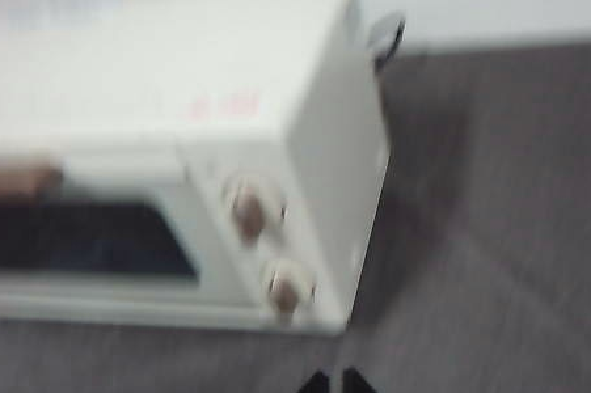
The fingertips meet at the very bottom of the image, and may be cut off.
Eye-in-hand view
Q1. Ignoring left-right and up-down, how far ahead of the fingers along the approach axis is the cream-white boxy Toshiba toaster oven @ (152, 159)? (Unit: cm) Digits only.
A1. 21.9

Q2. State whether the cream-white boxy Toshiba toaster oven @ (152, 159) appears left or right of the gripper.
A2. left

